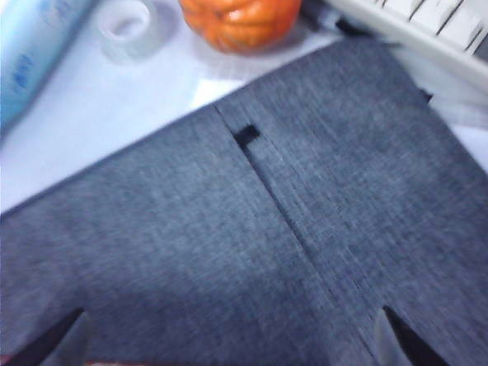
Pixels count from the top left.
Question: In the photo, does the keyboard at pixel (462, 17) appear to the left of the hand?
Answer: no

